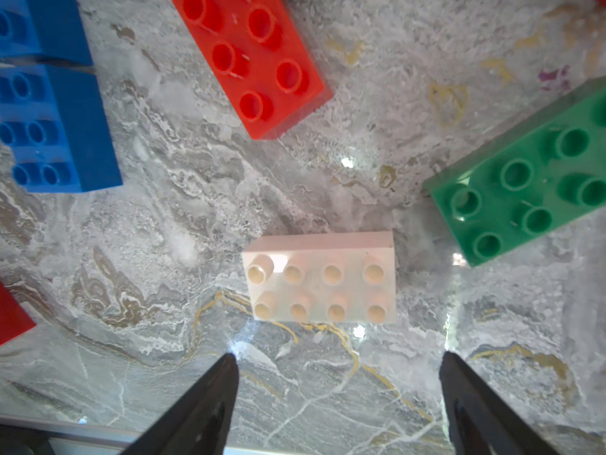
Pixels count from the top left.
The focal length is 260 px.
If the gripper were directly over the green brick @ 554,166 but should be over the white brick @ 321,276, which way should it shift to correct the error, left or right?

Left

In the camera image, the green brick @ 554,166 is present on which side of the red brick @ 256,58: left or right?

Right

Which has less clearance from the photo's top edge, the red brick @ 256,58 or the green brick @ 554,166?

The red brick

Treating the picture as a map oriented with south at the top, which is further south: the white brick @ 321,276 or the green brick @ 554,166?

The green brick

